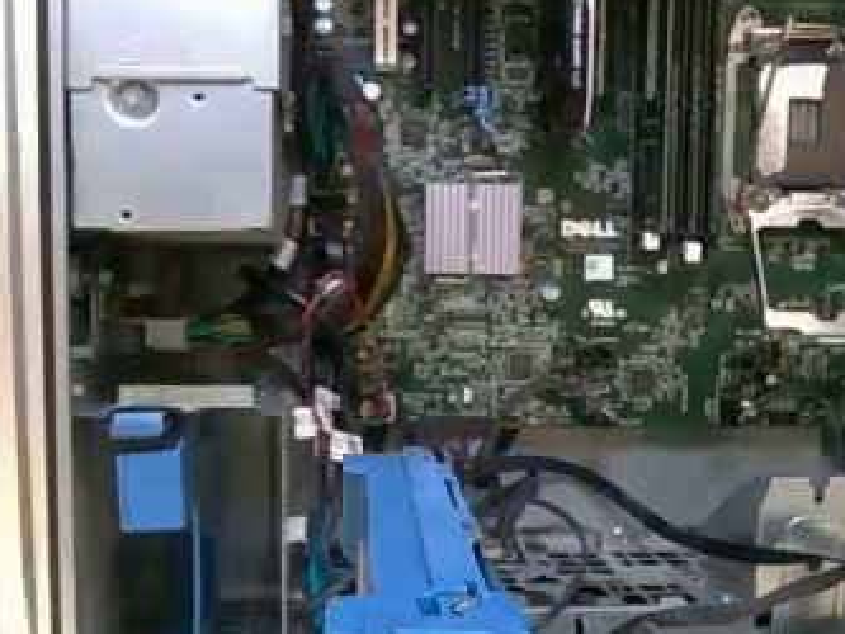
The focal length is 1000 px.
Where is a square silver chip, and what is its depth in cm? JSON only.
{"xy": [470, 216], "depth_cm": 45.7}
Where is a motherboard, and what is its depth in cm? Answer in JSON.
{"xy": [666, 34], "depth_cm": 45.3}
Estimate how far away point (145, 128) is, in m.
0.31
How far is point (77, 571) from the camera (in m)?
0.33
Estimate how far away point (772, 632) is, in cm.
40.2
